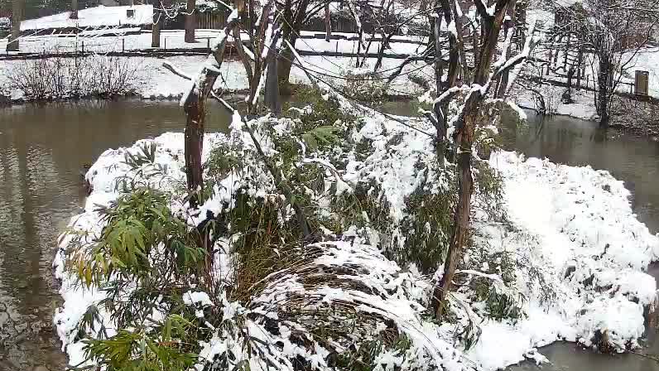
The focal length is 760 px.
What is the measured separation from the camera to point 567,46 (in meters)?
22.1

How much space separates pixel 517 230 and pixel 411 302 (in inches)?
137

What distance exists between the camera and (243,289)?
6.40 meters

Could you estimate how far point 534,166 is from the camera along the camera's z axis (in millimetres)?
13504

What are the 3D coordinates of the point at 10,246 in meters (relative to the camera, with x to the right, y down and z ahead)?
(-4.69, 0.90, 11.23)

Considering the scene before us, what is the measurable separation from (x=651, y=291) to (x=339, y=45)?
75.6ft

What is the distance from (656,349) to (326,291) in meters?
4.28

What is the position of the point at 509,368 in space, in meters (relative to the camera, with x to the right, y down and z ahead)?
(1.88, 1.91, 7.82)

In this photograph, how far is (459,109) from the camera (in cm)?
825

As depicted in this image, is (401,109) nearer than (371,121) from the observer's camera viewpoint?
No

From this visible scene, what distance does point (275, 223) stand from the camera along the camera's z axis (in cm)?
714

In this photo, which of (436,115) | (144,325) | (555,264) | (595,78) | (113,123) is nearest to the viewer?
(144,325)

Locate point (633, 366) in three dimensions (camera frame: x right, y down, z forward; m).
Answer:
(3.23, 1.92, 7.94)

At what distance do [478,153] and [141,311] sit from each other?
5701 mm

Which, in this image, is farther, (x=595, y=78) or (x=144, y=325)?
(x=595, y=78)

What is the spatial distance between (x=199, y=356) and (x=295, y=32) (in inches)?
401

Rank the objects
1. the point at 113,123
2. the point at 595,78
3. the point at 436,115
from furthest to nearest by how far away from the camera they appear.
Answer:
the point at 595,78
the point at 113,123
the point at 436,115

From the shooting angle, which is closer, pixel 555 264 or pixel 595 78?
pixel 555 264

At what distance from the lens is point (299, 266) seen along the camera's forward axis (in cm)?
660

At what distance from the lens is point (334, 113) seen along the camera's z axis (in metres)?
9.52

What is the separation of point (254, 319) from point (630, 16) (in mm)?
17048

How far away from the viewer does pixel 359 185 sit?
794 cm

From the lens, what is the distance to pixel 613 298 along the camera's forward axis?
339 inches
